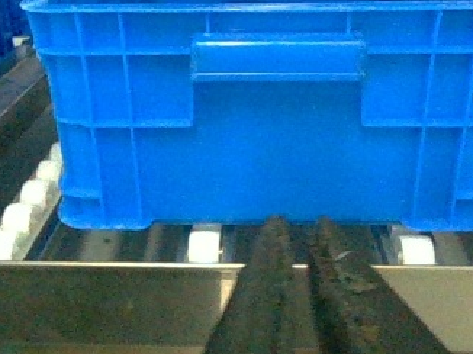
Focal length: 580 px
In order to align with the blue crate at (222, 67), should the arm translate left or right?
[1] left
[2] right
Answer:
[1]
Along the gripper's axis, how far is the blue crate at (222, 67) ahead of the jaws?
[1] 41.1 centimetres
[2] 23.6 centimetres
[3] 124.7 centimetres
[4] 71.5 centimetres
Answer:
[2]
